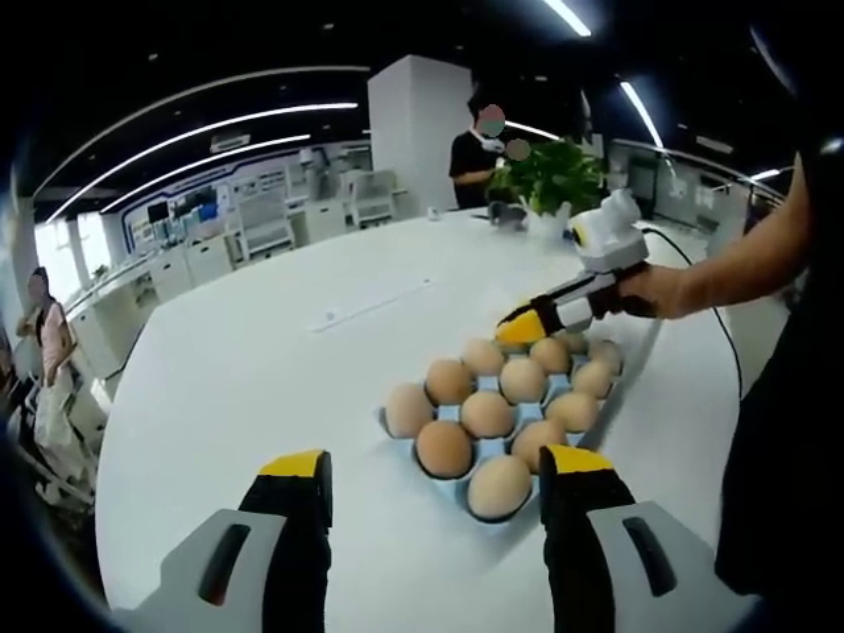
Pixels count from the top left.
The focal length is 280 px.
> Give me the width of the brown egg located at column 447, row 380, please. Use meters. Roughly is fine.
0.04
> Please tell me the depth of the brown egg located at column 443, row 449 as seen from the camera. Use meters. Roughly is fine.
0.18
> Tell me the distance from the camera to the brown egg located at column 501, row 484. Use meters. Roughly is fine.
0.15
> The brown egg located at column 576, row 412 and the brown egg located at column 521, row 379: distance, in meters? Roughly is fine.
0.06
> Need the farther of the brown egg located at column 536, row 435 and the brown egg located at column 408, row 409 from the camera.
brown egg located at column 408, row 409
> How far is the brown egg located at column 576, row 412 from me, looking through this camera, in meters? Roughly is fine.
0.19
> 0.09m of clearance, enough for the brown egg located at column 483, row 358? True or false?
True
